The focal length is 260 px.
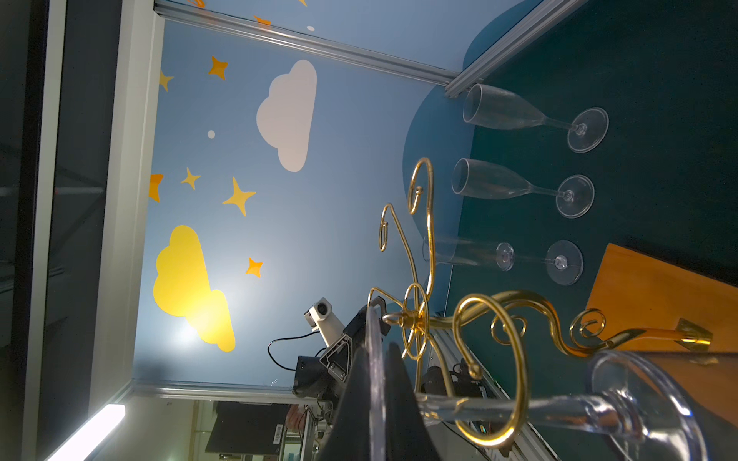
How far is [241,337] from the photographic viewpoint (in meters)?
0.825

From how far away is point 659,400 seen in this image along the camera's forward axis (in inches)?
4.28

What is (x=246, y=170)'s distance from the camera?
786 mm

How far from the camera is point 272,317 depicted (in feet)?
2.734

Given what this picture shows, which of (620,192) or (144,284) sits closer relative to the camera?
(620,192)

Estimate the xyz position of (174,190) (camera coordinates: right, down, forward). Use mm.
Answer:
(-582, -55, 763)

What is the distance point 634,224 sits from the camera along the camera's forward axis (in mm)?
346

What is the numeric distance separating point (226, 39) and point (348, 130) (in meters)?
0.420

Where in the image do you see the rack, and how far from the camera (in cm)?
(416, 319), 21.8 cm

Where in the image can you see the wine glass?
[567, 410]

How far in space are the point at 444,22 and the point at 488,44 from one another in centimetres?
13.9

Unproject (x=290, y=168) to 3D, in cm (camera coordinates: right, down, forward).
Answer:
(-25.0, -12.2, 80.4)

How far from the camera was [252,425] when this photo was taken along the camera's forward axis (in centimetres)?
88.8

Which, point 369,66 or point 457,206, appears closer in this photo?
point 369,66

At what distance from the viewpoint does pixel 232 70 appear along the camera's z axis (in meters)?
0.759

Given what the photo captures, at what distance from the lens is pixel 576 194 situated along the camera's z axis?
1.420 ft

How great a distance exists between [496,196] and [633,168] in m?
0.174

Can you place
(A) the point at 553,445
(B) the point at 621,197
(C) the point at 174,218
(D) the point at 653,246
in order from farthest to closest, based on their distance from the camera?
(C) the point at 174,218
(A) the point at 553,445
(B) the point at 621,197
(D) the point at 653,246

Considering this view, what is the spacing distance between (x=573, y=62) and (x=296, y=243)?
784 millimetres
